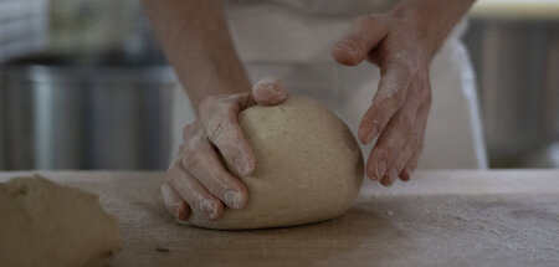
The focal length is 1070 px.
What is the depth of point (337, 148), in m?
1.23
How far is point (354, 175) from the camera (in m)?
1.24
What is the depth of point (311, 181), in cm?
120.4
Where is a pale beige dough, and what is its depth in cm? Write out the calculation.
Location: (295, 168)
Edge pixels: (224, 229), (340, 121)
Size in pixels = √((340 − 224)² + (229 − 121)²) = 158 px
Real size ≈ 18.0 cm
Depth = focal length × real size ÷ size in pixels = 1070 × 18.0 ÷ 158 = 121.9 cm
